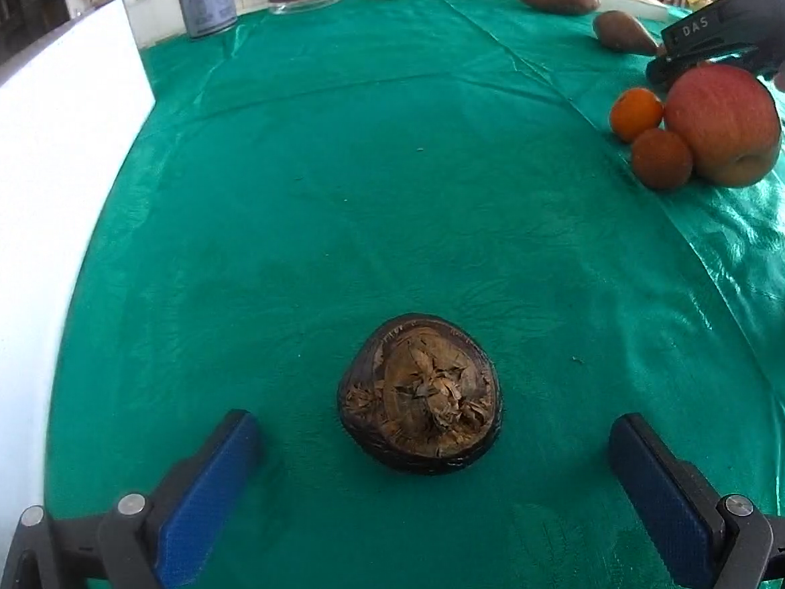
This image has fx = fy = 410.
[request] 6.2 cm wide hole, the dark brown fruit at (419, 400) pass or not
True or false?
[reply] True
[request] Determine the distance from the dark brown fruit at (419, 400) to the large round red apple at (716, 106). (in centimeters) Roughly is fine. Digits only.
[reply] 18
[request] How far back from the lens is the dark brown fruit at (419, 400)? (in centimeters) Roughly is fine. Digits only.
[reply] 9
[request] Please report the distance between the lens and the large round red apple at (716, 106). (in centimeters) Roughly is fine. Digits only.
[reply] 14
